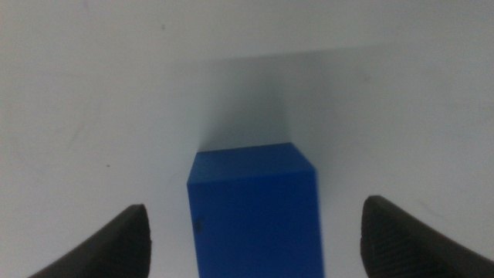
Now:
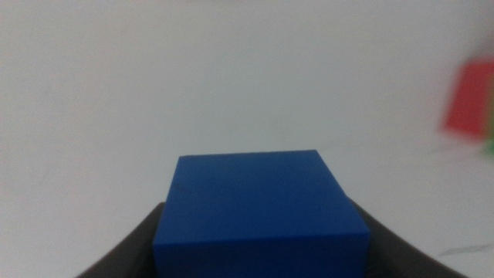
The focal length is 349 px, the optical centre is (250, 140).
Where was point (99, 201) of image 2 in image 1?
[155, 165]
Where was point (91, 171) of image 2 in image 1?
[146, 115]
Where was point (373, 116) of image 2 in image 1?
out of view
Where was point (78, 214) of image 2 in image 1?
[117, 185]
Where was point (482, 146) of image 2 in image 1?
out of view
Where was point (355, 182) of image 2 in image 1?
out of view
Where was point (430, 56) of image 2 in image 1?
out of view
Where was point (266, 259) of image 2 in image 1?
moved
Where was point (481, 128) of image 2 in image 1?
out of view
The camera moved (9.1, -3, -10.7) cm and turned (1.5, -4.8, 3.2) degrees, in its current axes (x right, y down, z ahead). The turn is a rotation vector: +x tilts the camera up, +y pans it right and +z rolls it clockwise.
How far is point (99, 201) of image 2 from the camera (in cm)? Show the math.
Same point in image 1: (155, 165)
Lens distortion: small
Corrected for the turn = (155, 165) rotated by (-1.5, 4.8, -3.2) degrees = (187, 178)
Parallax in x = 187 - 99 = 88 px
Pixels from centre = 187 - 250 = -63 px
Depth = (focal length * move right - pixels from centre * move ahead) / parallax = (349 * 9.1 - (-63) * (-10.7)) / 88 = (3175.9 - 674.1) / 88 = 2501.8 / 88 = 28.4 cm
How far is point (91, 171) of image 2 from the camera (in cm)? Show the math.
Same point in image 1: (146, 115)
Lens distortion: small
Corrected for the turn = (146, 115) rotated by (-1.5, 4.8, -3.2) degrees = (176, 130)
Parallax in x = 176 - 91 = 85 px
Pixels from centre = 176 - 250 = -74 px
Depth = (focal length * move right - pixels from centre * move ahead) / parallax = (349 * 9.1 - (-74) * (-10.7)) / 85 = (3175.9 - 791.8) / 85 = 2384.1 / 85 = 28.0 cm
